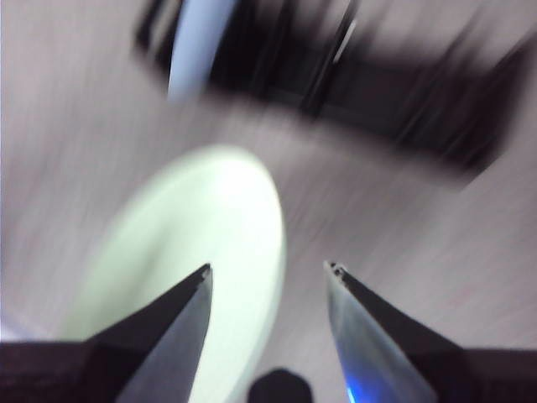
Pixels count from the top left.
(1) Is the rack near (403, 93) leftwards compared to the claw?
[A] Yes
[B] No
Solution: B
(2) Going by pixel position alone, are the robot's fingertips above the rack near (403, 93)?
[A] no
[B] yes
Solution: A
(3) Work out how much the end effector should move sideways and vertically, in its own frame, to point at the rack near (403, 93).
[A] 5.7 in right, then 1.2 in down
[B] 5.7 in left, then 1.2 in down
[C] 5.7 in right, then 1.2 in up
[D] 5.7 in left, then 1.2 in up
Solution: C
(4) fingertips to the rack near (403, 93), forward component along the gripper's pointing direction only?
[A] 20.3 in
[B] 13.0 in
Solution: B
